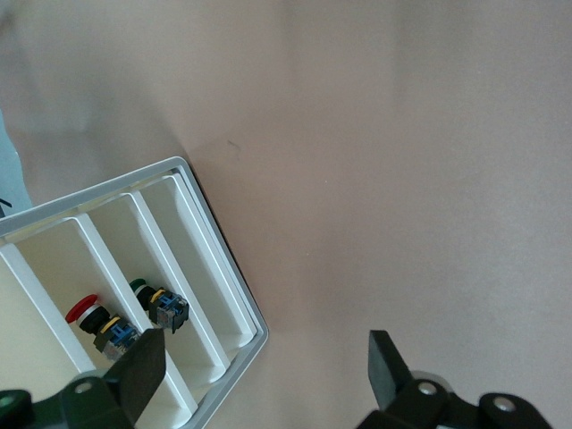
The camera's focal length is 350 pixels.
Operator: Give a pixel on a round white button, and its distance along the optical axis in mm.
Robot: Not in view.
Operator: Can you see a button?
Robot: Yep.
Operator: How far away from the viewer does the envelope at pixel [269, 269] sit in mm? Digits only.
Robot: Can't see any envelope.
Operator: What's the range from the camera to the spot at pixel [172, 218] in mm? Digits only.
Robot: 461
